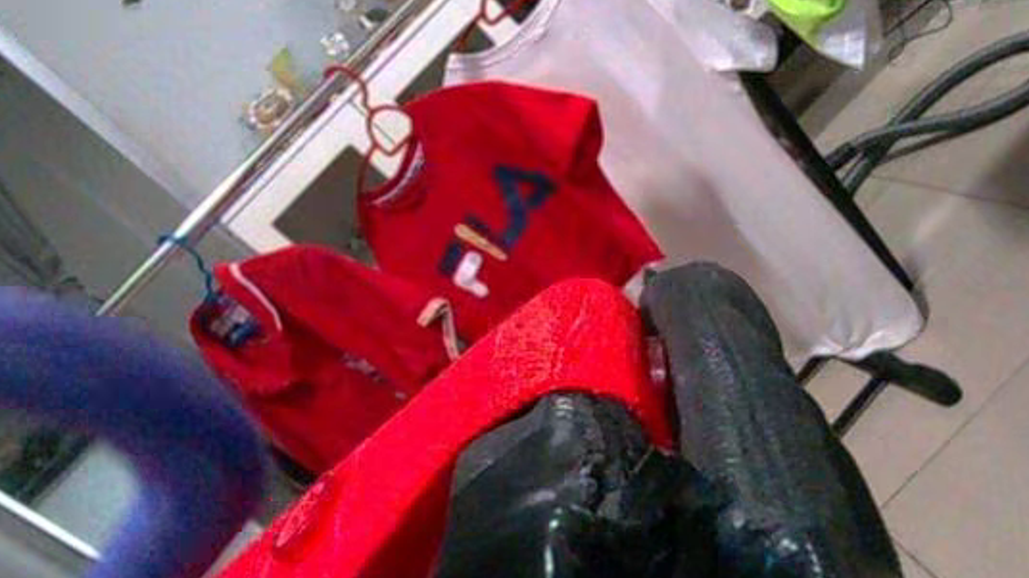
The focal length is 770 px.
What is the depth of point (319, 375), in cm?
101.4
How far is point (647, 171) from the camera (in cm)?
107.6
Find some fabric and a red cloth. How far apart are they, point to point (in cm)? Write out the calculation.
Fabric: pixel (621, 35), depth ~ 97.6 cm
Red cloth: pixel (500, 169), depth ~ 96.8 cm
Gap in the image plane ~ 23.1 cm
Depth gap = 97.6 - 96.8 = 0.8 cm
Straight-line distance = sqrt(gap in the image plane**2 + depth gap**2) = sqrt(23.1**2 + 0.8**2) = 23.1 cm
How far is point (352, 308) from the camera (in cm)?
89.9
